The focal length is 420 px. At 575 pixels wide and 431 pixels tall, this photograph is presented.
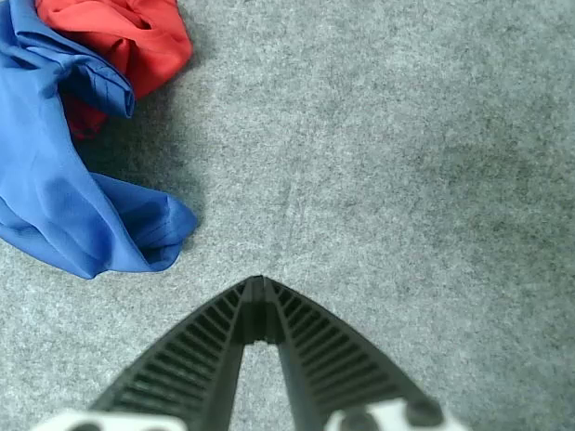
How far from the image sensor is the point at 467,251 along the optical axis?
26.5 centimetres

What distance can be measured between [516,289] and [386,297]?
0.079 metres

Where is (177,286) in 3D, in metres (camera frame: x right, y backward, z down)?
(-0.077, -0.295, 0.050)

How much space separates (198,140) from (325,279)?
0.428ft

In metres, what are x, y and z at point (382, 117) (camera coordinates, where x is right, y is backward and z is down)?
(0.062, -0.275, -0.064)

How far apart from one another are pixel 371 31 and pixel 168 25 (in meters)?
0.132

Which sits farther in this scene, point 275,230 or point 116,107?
point 275,230

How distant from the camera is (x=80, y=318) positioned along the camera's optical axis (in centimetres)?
30.6

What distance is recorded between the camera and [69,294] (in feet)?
1.012

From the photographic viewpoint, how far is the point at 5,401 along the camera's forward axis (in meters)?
0.313

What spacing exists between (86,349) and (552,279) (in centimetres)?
31.6

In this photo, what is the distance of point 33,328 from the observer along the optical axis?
0.311 meters

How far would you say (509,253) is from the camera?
0.261 metres

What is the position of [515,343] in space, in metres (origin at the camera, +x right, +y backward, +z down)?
(0.140, -0.259, 0.079)

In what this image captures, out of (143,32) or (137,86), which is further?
(137,86)

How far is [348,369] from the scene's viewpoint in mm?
92

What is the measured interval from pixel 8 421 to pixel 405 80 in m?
0.377

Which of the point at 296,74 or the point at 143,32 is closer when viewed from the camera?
the point at 143,32

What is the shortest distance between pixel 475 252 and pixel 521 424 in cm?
10.8

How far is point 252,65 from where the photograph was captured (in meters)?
0.290

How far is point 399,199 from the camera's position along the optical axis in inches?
10.72
